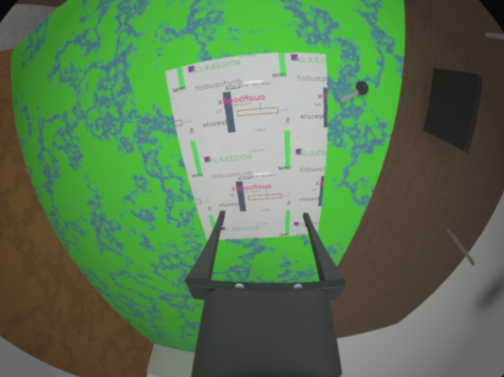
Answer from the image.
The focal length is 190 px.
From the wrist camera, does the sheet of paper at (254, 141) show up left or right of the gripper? It's left for the sheet of paper.
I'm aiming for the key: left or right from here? The answer is right.
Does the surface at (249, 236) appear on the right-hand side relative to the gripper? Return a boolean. false
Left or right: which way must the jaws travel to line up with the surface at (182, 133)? Left.
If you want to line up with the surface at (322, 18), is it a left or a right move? That's right.
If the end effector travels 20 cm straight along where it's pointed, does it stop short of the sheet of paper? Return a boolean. false
